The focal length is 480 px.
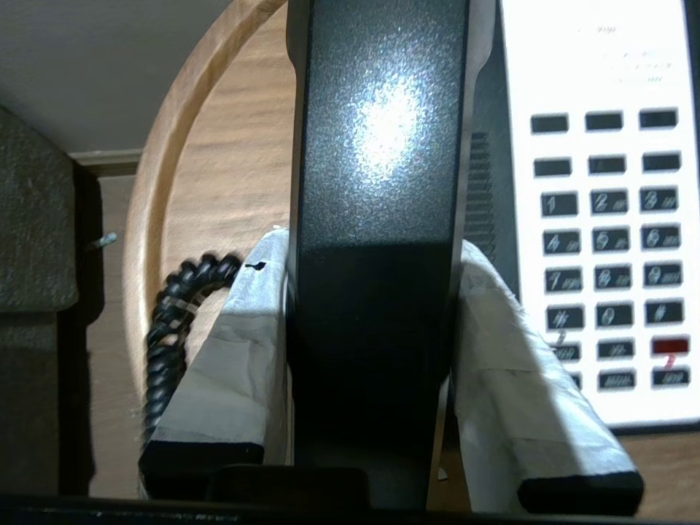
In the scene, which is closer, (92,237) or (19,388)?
(19,388)

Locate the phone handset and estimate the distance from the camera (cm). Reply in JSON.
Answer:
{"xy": [377, 145], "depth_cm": 9.9}

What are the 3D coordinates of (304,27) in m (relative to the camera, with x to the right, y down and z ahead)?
(-0.010, -0.048, 0.098)

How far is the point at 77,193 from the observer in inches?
30.64

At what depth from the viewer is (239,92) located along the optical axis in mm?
240

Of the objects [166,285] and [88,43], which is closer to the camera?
[166,285]

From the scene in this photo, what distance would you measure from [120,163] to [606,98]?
791mm

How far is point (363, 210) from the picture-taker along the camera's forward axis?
101mm

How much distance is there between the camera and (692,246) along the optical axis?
0.638 ft

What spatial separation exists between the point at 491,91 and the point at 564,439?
153mm

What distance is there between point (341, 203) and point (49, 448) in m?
0.717

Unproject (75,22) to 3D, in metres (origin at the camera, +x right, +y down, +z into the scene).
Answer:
(-0.280, -0.245, 0.465)

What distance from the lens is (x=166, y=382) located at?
0.662 ft

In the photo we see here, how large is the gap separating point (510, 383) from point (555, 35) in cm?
16.8

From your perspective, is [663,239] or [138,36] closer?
[663,239]

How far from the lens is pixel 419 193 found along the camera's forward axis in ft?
0.328

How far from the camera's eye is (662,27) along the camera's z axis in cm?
19.8

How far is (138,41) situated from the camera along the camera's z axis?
1.657ft
